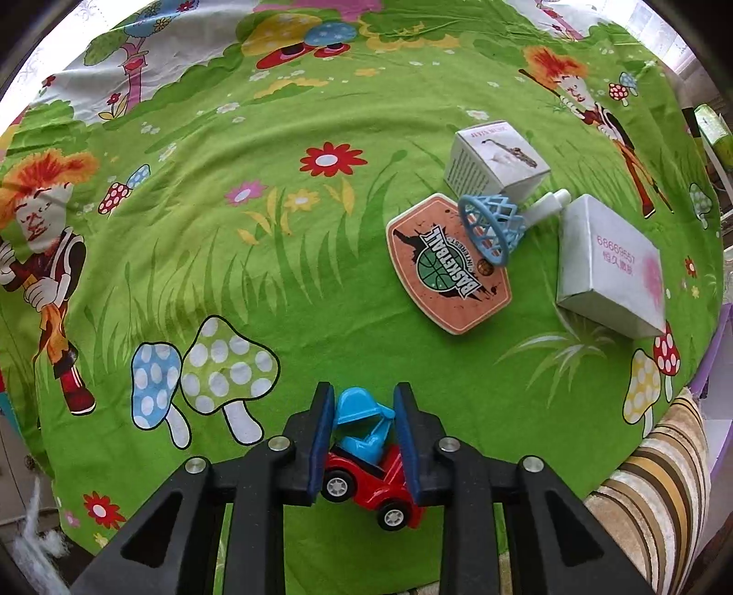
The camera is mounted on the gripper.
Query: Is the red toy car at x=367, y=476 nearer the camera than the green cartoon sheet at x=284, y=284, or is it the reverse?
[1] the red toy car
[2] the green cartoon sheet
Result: 1
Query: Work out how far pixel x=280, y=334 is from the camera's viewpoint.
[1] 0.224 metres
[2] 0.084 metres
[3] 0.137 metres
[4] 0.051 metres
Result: 3
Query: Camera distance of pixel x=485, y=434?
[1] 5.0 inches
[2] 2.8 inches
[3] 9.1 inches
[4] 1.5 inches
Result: 1
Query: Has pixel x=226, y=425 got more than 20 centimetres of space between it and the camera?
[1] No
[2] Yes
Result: 1
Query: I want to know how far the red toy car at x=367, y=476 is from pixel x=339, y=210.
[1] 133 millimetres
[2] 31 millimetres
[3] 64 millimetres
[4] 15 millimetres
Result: 1
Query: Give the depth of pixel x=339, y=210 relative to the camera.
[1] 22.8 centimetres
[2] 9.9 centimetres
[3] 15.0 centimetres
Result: 3
